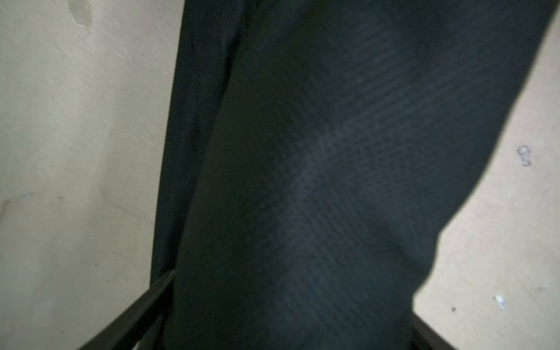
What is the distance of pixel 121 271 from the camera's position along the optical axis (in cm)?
12.1

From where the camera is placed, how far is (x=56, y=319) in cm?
12.6

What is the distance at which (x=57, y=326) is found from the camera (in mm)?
127

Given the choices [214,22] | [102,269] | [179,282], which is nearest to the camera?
[179,282]

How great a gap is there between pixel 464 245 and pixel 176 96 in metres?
0.180

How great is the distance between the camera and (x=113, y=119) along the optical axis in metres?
0.112

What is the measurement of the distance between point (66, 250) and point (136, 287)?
48mm

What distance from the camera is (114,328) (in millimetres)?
62

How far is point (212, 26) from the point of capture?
0.099m

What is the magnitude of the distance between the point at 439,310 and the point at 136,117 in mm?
206

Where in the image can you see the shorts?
(318, 181)

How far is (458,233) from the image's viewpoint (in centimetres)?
11.2

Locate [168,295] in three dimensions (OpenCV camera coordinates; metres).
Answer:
(-0.044, 0.049, 0.082)

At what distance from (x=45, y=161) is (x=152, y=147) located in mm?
67

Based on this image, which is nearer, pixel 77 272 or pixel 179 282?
pixel 179 282

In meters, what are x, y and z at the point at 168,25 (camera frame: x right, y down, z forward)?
(-0.057, -0.073, 0.105)

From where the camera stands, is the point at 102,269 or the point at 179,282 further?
the point at 102,269

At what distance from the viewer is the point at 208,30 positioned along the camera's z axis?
10.0 centimetres
